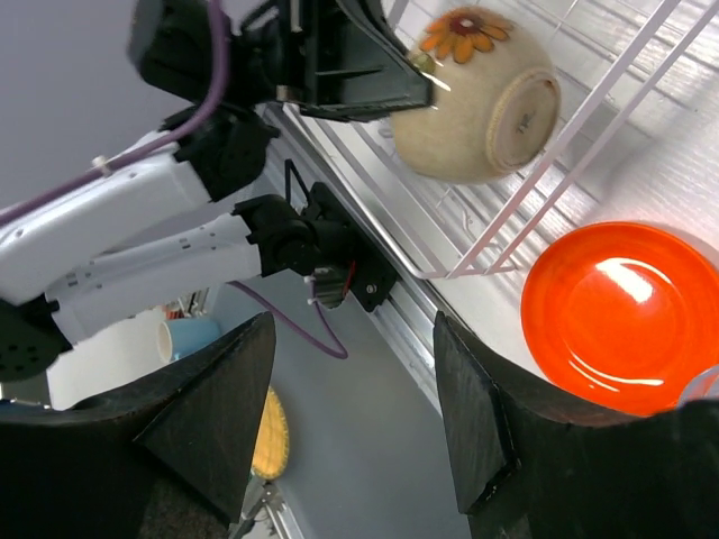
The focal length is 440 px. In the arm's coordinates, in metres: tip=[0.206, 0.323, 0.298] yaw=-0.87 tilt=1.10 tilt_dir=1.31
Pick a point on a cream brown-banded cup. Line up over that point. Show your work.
Cream brown-banded cup: at (490, 120)
Going straight down, the gripper lands at: (640, 276)
Offset right in the picture ≈ -0.032 m
Offset up in the picture ≈ 0.097 m
Picture right, in the arm's axes = (cos(yaw), sin(yaw)) = (cos(-0.87), sin(-0.87)) = (0.645, -0.764)
Picture up, in the arm's axes = (-sin(yaw), cos(yaw)) = (0.764, 0.645)
Move = offset right · picture right + offset up · picture up = -0.032 · (0.645, -0.764) + 0.097 · (0.764, 0.645) = (0.053, 0.087) m
Goal = tip + move = (0.206, 0.323) + (0.053, 0.087) = (0.259, 0.410) m
Length of the move = √(0.053² + 0.087²) = 0.102 m
Lined up before moving (within 0.02 m)? 0.102 ≥ 0.02, so no
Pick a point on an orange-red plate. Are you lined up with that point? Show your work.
Orange-red plate: at (620, 297)
Going straight down, the gripper lands at: (640, 276)
Offset right in the picture ≈ -0.014 m
Offset up in the picture ≈ -0.016 m
Picture right, in the arm's axes = (cos(yaw), sin(yaw)) = (cos(-0.87), sin(-0.87)) = (0.645, -0.764)
Picture up, in the arm's axes = (-sin(yaw), cos(yaw)) = (0.764, 0.645)
Move = offset right · picture right + offset up · picture up = -0.014 · (0.645, -0.764) + (-0.016) · (0.764, 0.645) = (-0.021, 0.000) m
Goal = tip + move = (0.206, 0.323) + (-0.021, 0.000) = (0.185, 0.323) m
Length of the move = √((-0.021)² + 0.000²) = 0.021 m
Lined up (within 0.02 m)? 0.021 ≥ 0.02, so no
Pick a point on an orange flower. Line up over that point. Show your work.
Orange flower: at (463, 30)
Going straight down, the gripper lands at: (640, 276)
Offset right in the picture ≈ -0.048 m
Offset up in the picture ≈ 0.151 m
Picture right, in the arm's axes = (cos(yaw), sin(yaw)) = (cos(-0.87), sin(-0.87)) = (0.645, -0.764)
Picture up, in the arm's axes = (-sin(yaw), cos(yaw)) = (0.764, 0.645)
Move = offset right · picture right + offset up · picture up = -0.048 · (0.645, -0.764) + 0.151 · (0.764, 0.645) = (0.084, 0.134) m
Goal = tip + move = (0.206, 0.323) + (0.084, 0.134) = (0.290, 0.457) m
Length of the move = √(0.084² + 0.134²) = 0.158 m
Lined up before moving (within 0.02 m)? 0.158 ≥ 0.02, so no
